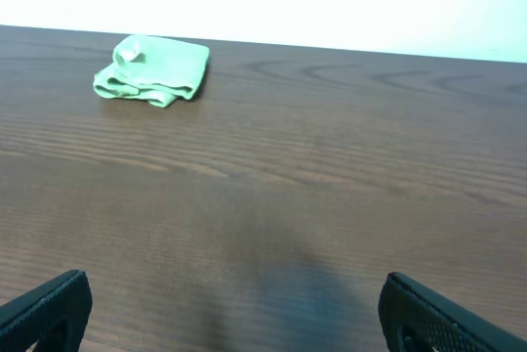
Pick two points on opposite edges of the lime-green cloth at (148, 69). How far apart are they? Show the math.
Physical span ≈ 11.9 cm
Edge pixels: (111, 64), (201, 78)
Span in pixels = √((201 − 111)² + (78 − 64)²) = 91 px
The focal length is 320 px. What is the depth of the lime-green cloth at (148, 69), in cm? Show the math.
Distance from the camera = focal length × physical span / span in pixels = 320 × 11.9 / 91 = 41.8 cm
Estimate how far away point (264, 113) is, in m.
0.410
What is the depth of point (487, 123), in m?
0.411
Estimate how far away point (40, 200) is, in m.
0.295
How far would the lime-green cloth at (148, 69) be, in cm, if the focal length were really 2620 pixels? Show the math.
Distance from the camera = focal length × physical span / span in pixels = 2620 × 11.9 / 91 = 342.6 cm
